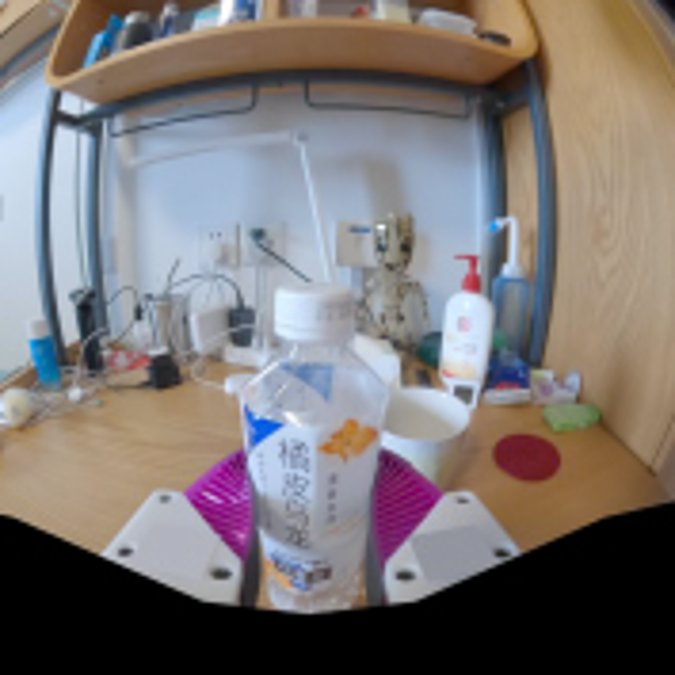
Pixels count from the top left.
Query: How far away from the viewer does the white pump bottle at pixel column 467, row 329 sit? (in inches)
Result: 17.0 in
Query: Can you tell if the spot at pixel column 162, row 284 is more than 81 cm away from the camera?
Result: No
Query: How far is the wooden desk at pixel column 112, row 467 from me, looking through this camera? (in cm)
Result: 27.8 cm
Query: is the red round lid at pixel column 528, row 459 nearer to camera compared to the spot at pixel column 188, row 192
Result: Yes
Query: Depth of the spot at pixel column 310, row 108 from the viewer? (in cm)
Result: 53.1 cm
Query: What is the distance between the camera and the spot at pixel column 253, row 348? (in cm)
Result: 54.3 cm
